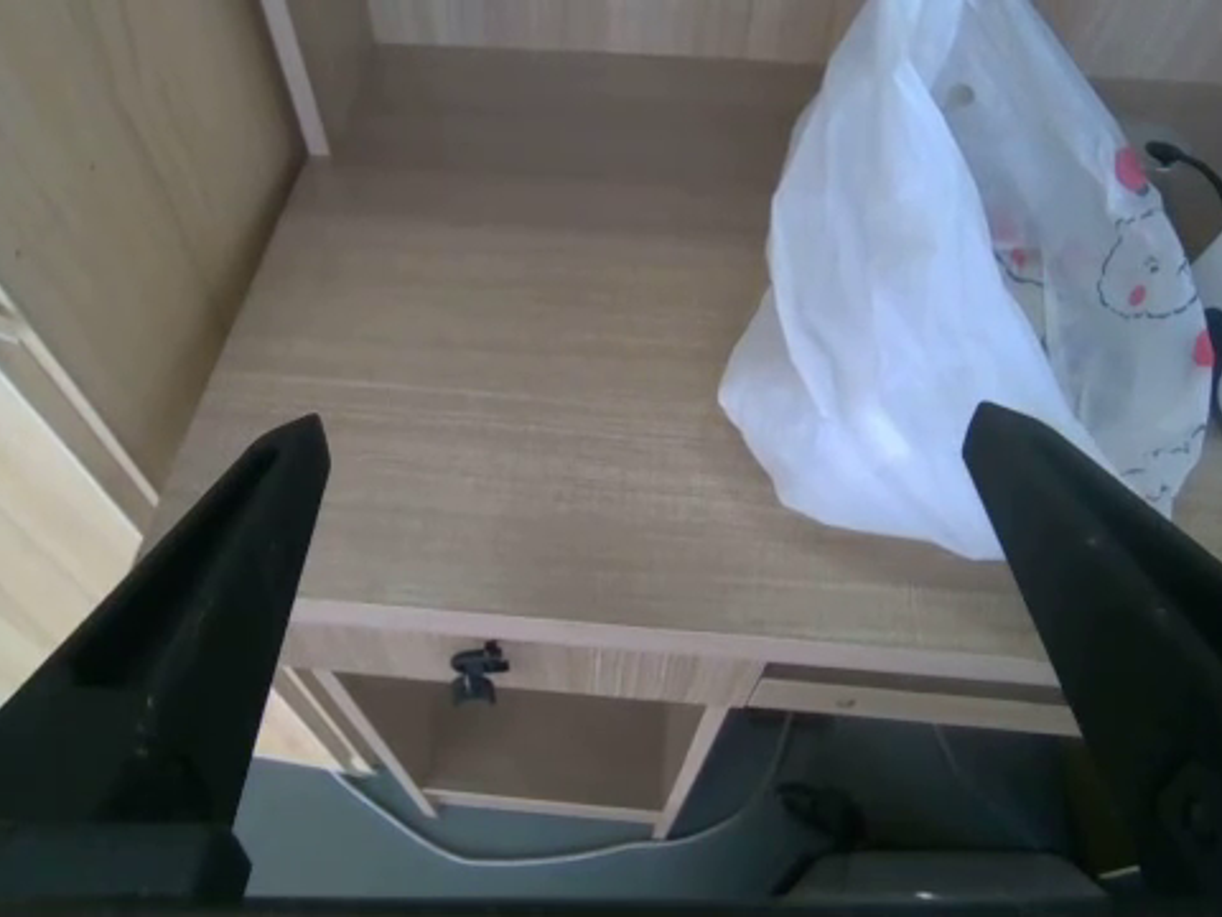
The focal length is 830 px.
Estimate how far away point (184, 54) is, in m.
0.42
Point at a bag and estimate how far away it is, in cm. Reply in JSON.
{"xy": [981, 281], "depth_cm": 33.9}
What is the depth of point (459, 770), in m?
0.88
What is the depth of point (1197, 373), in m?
0.39
